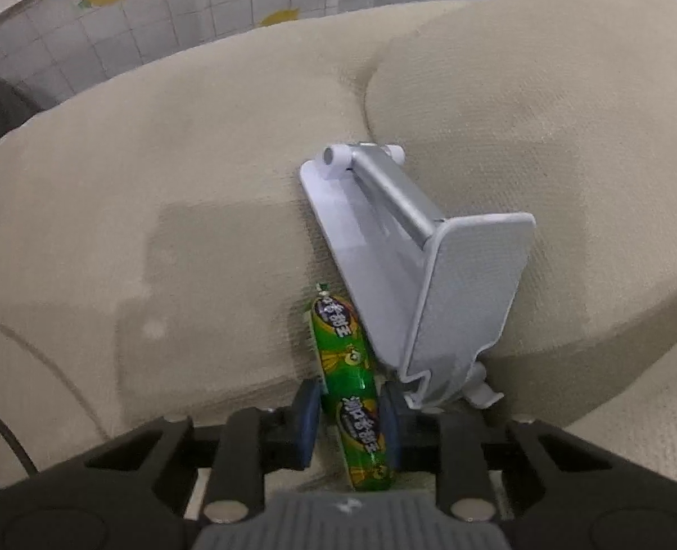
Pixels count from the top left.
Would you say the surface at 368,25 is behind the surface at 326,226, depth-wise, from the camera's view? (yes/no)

Yes

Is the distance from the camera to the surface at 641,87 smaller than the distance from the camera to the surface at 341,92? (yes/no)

Yes

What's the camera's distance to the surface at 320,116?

21.8 cm

